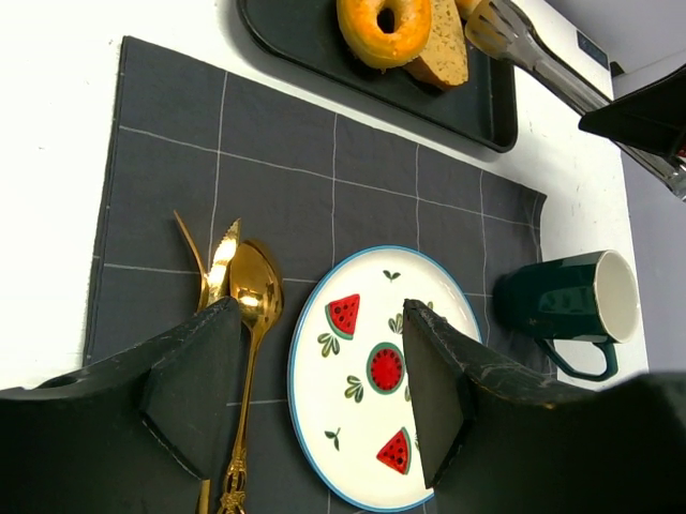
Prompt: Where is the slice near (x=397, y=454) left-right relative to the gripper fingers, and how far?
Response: 5.6 cm right

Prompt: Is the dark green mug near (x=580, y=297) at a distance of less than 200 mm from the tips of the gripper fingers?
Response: no

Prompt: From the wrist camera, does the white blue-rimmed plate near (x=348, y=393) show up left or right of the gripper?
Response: right

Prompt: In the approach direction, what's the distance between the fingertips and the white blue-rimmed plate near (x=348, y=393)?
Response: ~4.5 cm

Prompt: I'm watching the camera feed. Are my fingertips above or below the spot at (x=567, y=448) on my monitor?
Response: above

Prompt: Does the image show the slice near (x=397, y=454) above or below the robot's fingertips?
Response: below

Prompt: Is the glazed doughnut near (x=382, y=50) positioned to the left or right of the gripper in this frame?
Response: right

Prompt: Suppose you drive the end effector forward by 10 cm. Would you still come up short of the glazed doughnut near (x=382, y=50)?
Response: yes

